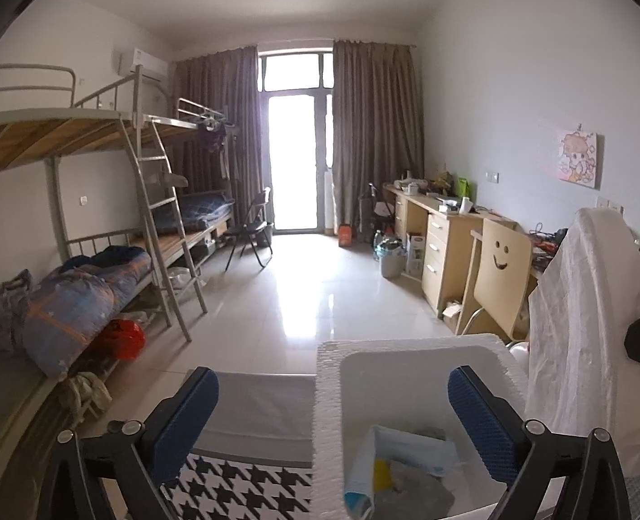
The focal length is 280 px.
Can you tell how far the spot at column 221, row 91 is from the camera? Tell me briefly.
Approximately 2.94m.

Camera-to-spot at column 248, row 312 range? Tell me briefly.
The depth is 1.95m.

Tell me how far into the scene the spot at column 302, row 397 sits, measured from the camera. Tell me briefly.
It's roughly 0.35m from the lens.

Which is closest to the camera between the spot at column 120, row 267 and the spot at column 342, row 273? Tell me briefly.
The spot at column 120, row 267, it seems.

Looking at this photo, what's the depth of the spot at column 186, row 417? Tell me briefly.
It's 0.07m away.

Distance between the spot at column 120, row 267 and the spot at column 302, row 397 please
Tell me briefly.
Somewhere around 1.45m.

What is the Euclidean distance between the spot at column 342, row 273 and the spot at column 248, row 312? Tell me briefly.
0.99m

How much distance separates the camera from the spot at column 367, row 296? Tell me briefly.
The spot at column 367, row 296 sits about 2.17m away.

